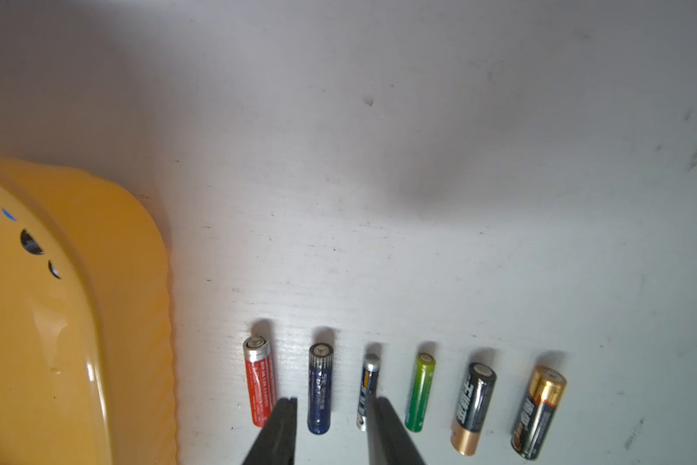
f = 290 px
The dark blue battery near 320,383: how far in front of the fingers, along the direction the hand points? 4.7 centimetres.
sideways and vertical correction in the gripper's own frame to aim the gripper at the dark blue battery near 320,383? Left by 0.4 centimetres, down by 4.3 centimetres.
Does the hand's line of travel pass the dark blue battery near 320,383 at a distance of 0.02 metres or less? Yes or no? No.
